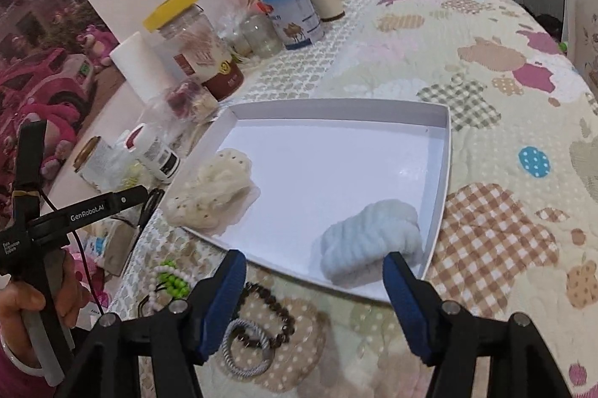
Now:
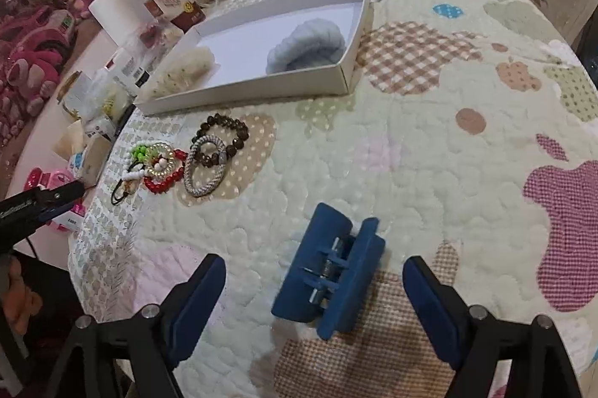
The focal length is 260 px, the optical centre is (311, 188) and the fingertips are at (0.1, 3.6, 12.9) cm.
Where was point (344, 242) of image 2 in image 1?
out of view
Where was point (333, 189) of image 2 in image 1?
out of view
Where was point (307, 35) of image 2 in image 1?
[377, 244]
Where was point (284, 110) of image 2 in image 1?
[337, 309]
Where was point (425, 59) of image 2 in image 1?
[502, 262]
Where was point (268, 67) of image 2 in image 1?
[325, 268]
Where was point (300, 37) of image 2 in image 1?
[369, 247]
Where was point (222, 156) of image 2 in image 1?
[265, 348]
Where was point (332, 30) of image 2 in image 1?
[410, 234]
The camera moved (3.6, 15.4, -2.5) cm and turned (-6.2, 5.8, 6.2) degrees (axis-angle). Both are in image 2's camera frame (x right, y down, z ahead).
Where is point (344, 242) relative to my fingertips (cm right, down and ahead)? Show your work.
In image 1: out of view, so can't triangulate
Depth: about 13.7 cm
Right of the camera: about 1.8 cm
Down from the camera: about 3.0 cm
From the fingertips = (right, down, depth) - fingertips = (1.8, 3.0, 13.7) - (0.1, 3.6, 12.9) = (1.7, -0.6, 0.8) cm
Between the fingers? maybe
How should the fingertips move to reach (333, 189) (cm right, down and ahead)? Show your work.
In image 1: out of view, so can't triangulate
Depth: about 18.5 cm
Right of the camera = (x - centre x) * depth / focal length = (333 - 311) * 18.5 / 260 = 1.6 cm
Down from the camera = (y - centre y) * depth / focal length = (189 - 188) * 18.5 / 260 = 0.1 cm
From the fingertips = (right, down, depth) - fingertips = (1.6, 0.1, 18.5) - (0.1, 3.6, 12.9) = (1.5, -3.5, 5.6) cm
Between the fingers? no
